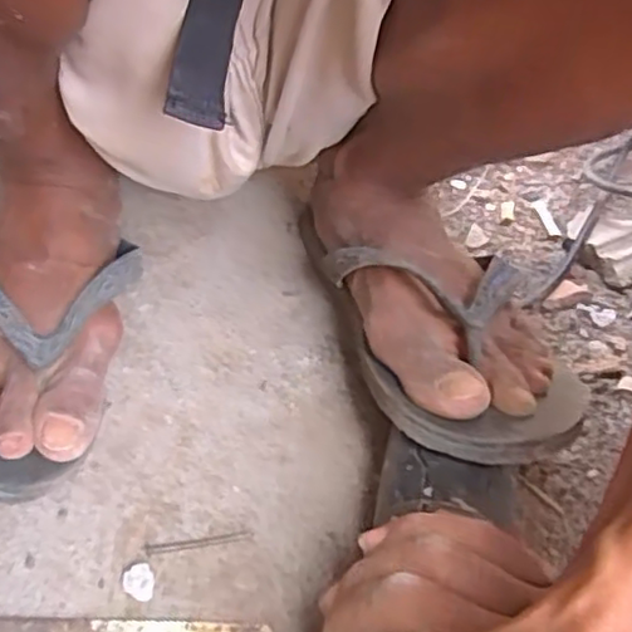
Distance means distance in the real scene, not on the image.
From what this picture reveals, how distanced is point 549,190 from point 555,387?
273 mm

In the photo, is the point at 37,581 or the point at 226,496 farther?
the point at 226,496

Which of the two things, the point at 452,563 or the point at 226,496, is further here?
the point at 226,496

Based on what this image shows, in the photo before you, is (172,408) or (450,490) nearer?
(450,490)

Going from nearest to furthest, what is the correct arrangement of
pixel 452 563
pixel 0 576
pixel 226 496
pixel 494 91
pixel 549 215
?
pixel 494 91
pixel 452 563
pixel 0 576
pixel 226 496
pixel 549 215

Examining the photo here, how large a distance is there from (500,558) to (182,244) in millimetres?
291

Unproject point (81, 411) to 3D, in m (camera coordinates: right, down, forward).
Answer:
(-0.113, 0.045, 0.365)

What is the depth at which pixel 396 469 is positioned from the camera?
0.366 meters

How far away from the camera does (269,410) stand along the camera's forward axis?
0.423 meters

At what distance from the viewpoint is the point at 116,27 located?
10.75 inches

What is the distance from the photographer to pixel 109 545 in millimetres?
351

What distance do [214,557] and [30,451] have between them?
0.097 m

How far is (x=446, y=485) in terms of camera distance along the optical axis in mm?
345

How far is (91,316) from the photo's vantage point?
0.382 meters

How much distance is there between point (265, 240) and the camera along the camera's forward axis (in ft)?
1.715

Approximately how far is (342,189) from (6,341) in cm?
20.0

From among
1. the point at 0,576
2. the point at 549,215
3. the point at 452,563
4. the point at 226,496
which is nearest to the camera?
the point at 452,563

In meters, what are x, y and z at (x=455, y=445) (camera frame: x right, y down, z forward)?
(0.057, 0.053, 0.345)

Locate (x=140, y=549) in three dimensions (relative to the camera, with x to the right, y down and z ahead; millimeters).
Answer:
(-80, 104, 354)

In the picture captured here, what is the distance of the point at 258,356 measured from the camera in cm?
44.6

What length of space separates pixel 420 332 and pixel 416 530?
0.110 m

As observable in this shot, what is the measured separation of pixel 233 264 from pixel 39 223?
13.5cm

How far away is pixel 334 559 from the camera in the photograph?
37.4 cm
